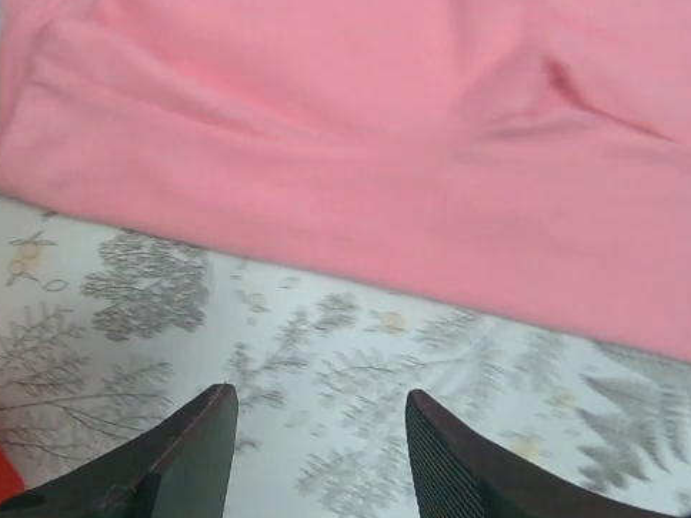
If we cropped this photo down to only its left half, would the part of the pinched pink cloth at (556, 156) still be in it?
A. no
B. yes
A.

Where would you grab the floral table cover at (73, 330), its right or left side, to pull it in toward the middle of the image?
A. left
B. right
B.

